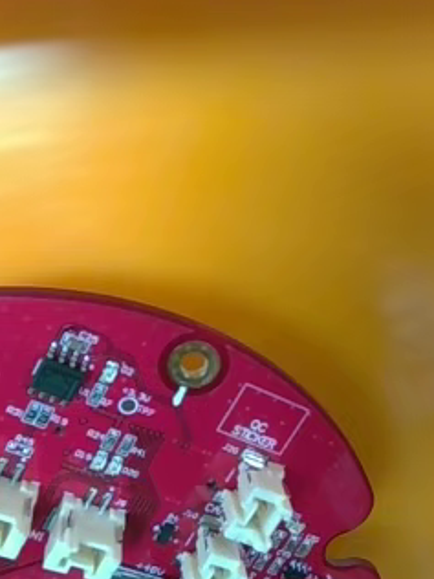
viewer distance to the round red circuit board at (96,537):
0.086m.
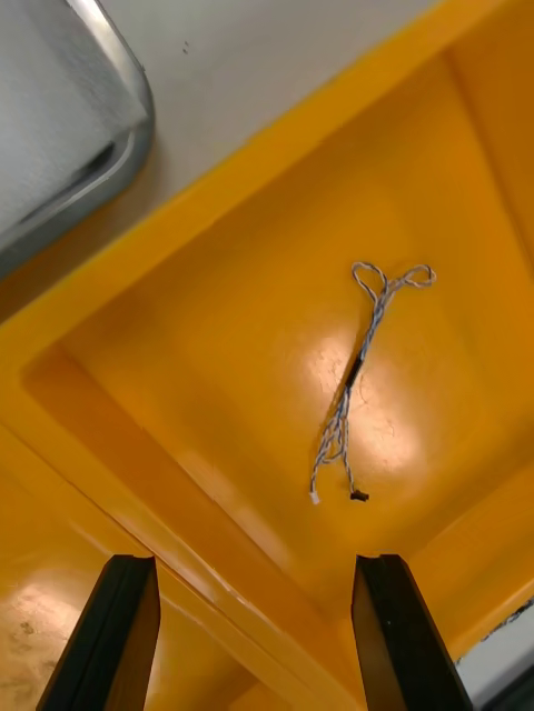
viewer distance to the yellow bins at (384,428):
0.300m.
